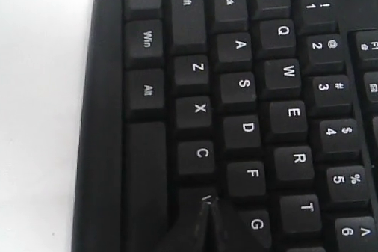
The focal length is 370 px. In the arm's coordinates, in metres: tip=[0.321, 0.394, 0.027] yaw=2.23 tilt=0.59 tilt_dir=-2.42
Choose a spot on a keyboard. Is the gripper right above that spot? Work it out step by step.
Keyboard: at (264, 89)
Where the gripper would land: (209, 243)
Error right in the picture ≈ 0.024 m
Error up in the picture ≈ 0.061 m
Picture right, in the arm's axes = (cos(yaw), sin(yaw)) = (cos(2.23), sin(2.23)) = (-0.612, 0.790)
Picture up, in the arm's axes = (-sin(yaw), cos(yaw)) = (-0.790, -0.612)
Move = error right × picture right + error up × picture up = 0.024 × (-0.612, 0.790) + 0.061 × (-0.790, -0.612) = (-0.063, -0.018) m
Goal = tip + move = (0.321, 0.394) + (-0.063, -0.018) = (0.258, 0.376) m
Length of the move = √((-0.063)² + (-0.018)²) = 0.066 m
Lined up (within 0.02 m)? 0.066 ≥ 0.02, so no
